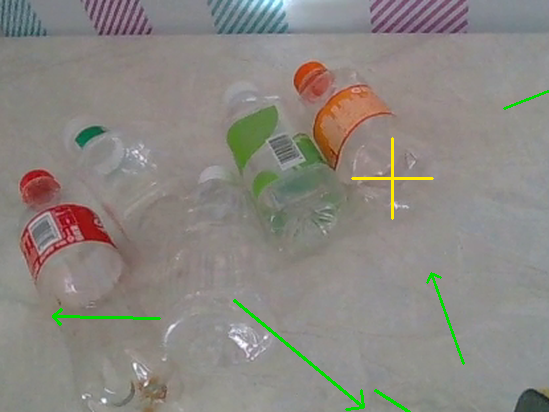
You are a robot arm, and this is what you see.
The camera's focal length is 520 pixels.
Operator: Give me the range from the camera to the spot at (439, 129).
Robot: 41.4cm
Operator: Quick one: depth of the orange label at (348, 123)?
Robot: 36.0cm
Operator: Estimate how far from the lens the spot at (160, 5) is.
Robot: 58.7cm
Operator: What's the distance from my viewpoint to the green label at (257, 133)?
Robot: 37.3cm
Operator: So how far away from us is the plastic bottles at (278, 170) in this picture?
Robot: 34.6cm
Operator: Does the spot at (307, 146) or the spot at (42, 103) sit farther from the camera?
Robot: the spot at (42, 103)
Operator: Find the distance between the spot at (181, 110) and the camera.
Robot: 50.7cm
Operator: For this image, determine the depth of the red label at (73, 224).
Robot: 35.7cm
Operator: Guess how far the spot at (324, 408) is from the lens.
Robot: 29.8cm
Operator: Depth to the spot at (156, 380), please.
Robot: 33.1cm
